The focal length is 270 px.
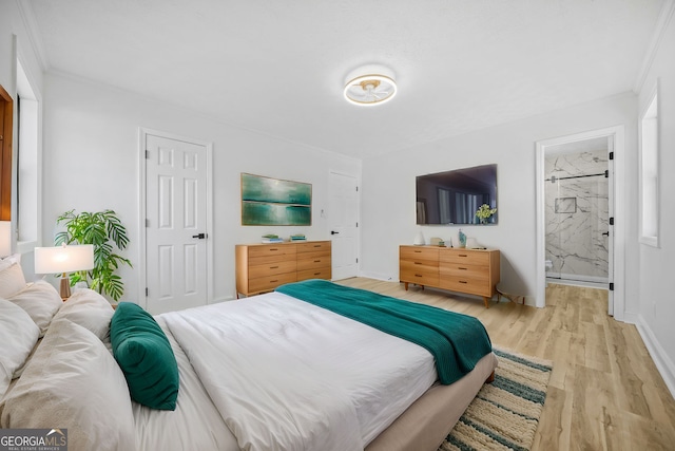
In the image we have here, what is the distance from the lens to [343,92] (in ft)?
9.14

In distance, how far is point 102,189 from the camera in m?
2.75

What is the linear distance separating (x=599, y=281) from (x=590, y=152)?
2.28 meters

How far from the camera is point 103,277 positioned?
2.51 m

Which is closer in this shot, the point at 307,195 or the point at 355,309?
the point at 355,309

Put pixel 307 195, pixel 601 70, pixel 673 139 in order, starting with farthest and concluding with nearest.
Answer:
pixel 307 195, pixel 601 70, pixel 673 139

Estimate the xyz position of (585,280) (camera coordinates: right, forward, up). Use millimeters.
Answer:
(4442, 4773, -981)

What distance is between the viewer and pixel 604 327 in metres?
2.71

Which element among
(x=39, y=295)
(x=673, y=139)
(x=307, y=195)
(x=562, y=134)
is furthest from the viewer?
(x=307, y=195)

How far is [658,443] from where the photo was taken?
131 cm

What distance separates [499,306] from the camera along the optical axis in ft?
11.4

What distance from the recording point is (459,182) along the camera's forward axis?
4105 millimetres

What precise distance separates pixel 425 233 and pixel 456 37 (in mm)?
3050

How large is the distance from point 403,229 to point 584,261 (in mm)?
3340

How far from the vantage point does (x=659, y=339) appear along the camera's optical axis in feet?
6.66

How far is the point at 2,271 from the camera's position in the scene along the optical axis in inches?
48.7

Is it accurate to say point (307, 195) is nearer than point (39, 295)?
No

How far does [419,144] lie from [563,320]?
3.14m

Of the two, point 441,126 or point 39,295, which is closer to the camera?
point 39,295

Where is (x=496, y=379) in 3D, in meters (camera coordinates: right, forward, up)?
(1.09, 1.84, -1.06)

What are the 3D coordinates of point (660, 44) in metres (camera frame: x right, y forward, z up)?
(2.44, 2.01, 1.36)

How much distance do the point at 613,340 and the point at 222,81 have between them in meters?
4.40

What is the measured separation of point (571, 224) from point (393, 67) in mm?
4942
